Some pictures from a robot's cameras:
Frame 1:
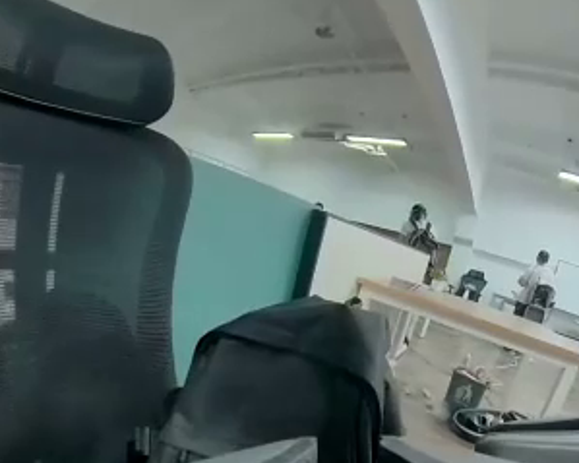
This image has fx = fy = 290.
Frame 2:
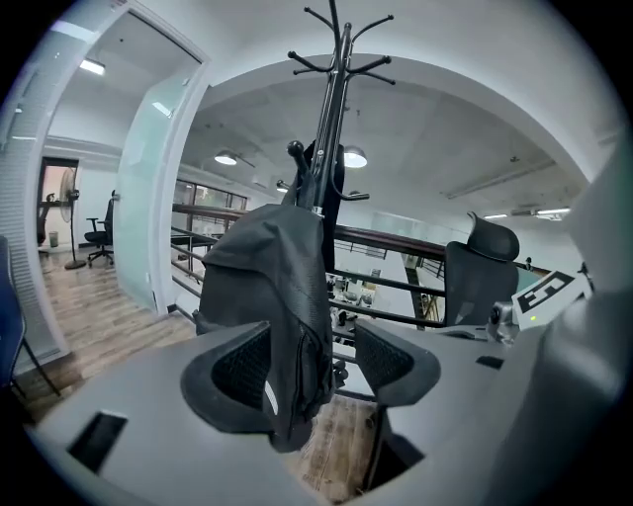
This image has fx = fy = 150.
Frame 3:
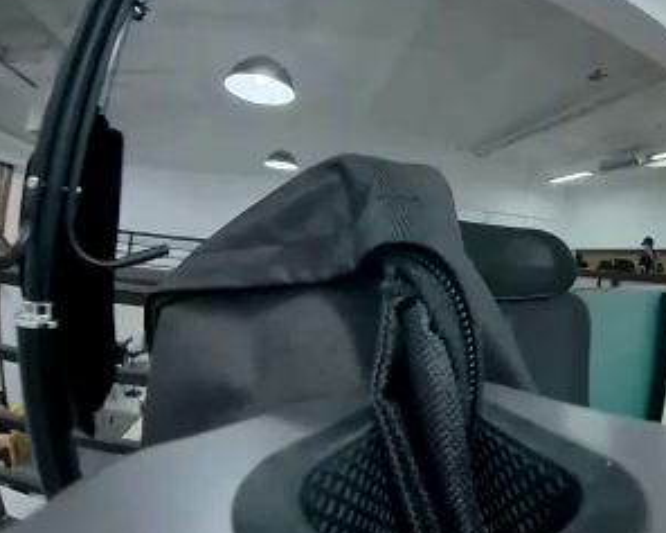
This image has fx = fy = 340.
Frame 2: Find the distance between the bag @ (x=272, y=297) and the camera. 0.15 meters
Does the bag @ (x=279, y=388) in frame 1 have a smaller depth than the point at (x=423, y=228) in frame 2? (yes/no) yes
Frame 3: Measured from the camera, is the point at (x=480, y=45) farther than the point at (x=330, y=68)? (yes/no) no
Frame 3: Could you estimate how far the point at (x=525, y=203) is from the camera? 5.84 meters
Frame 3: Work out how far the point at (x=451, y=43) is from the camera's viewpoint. 3.10 meters
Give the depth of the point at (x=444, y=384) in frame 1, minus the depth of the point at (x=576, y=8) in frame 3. 0.99 meters
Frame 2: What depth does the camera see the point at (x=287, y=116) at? 2.51 meters
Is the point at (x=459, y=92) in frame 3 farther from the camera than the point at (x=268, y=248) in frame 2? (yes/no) yes
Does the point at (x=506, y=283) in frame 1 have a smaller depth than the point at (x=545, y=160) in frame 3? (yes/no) yes
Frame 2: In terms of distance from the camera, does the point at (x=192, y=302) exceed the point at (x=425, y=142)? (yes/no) no
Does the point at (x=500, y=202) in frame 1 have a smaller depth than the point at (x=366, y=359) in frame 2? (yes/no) no
